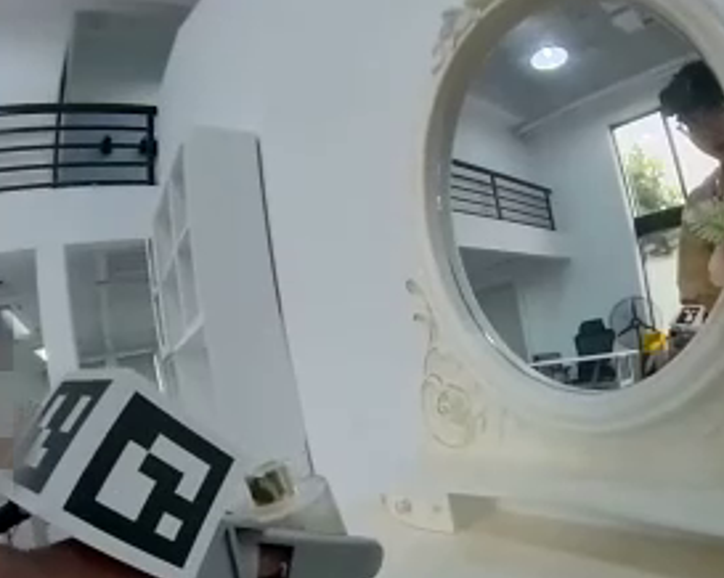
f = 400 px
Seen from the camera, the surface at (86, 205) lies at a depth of 2973 mm.
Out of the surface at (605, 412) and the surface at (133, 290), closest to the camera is the surface at (605, 412).
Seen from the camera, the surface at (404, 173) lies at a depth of 766 mm.
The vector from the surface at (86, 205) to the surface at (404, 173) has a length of 3150 mm.
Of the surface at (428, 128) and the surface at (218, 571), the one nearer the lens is the surface at (218, 571).
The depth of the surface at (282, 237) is 1267 mm.
